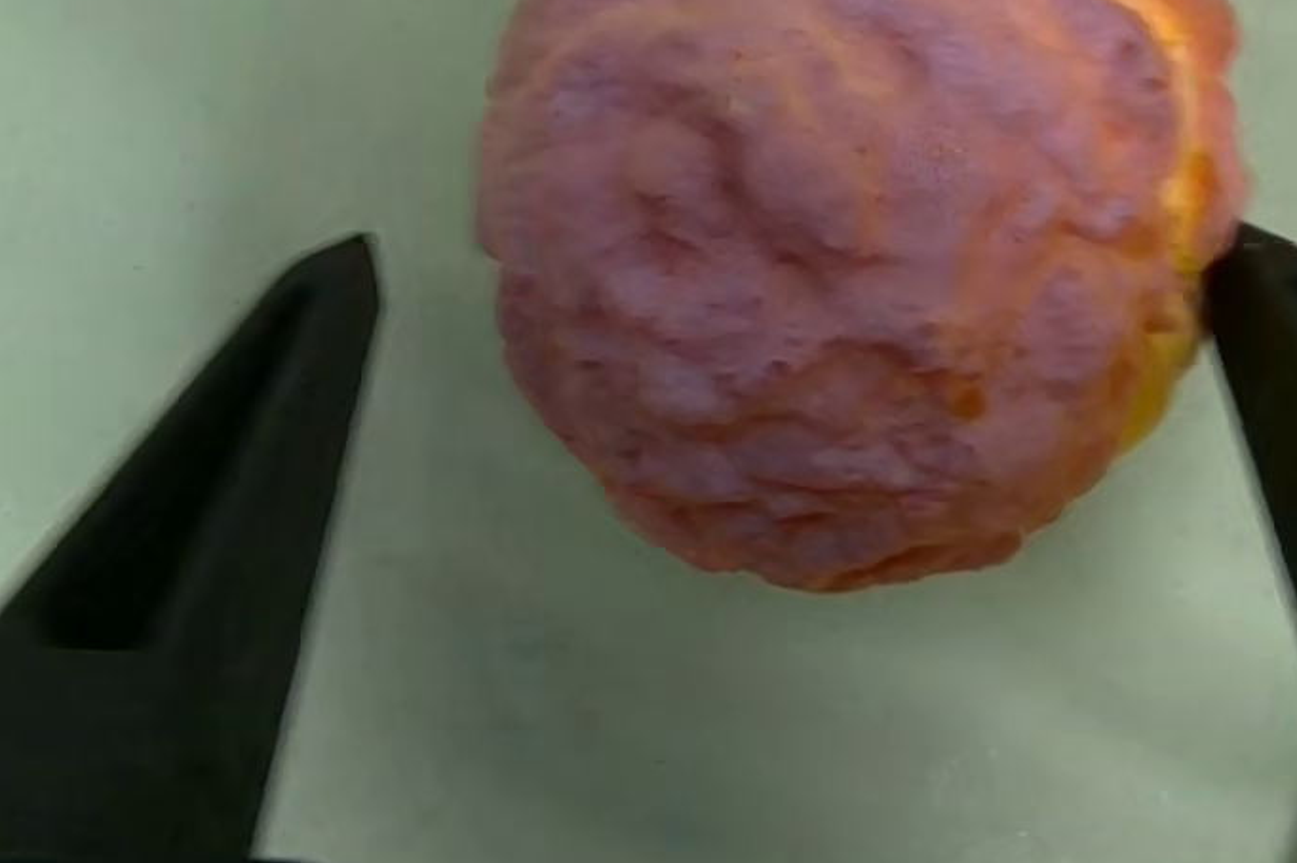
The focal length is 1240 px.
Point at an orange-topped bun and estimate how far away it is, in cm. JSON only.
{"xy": [864, 183], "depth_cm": 8.9}
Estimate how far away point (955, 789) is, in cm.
14.8
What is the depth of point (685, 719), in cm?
14.9
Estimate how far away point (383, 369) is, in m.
0.15
